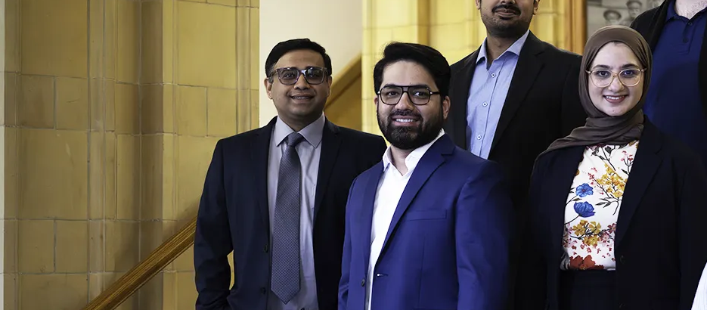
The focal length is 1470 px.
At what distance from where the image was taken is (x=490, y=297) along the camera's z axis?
3.50 m

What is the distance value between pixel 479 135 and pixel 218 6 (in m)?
2.77

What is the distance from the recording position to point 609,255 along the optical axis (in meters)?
3.49

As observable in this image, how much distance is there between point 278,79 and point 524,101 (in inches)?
28.5

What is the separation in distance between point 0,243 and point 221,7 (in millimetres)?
1563

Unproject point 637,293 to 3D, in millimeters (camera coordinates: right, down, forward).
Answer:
(657, 323, 3467)

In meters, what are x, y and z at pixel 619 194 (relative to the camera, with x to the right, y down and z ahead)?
(0.63, 0.09, 3.54)

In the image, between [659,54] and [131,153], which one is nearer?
[659,54]

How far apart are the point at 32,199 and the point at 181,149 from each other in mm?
793

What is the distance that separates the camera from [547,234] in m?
3.57

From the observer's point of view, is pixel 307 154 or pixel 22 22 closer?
pixel 307 154

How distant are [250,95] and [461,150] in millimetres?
3213

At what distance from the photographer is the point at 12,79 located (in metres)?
5.88

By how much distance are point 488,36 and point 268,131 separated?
734 millimetres

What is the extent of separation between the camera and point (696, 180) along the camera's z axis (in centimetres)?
351

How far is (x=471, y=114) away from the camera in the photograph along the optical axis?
4.19 m

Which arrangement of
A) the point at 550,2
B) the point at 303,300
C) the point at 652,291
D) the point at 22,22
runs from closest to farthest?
the point at 652,291 < the point at 303,300 < the point at 22,22 < the point at 550,2

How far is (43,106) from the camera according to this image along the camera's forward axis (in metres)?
6.00

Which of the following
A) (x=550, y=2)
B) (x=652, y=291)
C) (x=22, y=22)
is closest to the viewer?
(x=652, y=291)

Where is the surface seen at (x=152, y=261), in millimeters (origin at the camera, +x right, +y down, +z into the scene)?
(-846, 447, 6144)

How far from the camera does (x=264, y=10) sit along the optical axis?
15584mm

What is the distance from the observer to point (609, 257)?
349cm

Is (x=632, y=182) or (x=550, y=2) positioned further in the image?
(x=550, y=2)
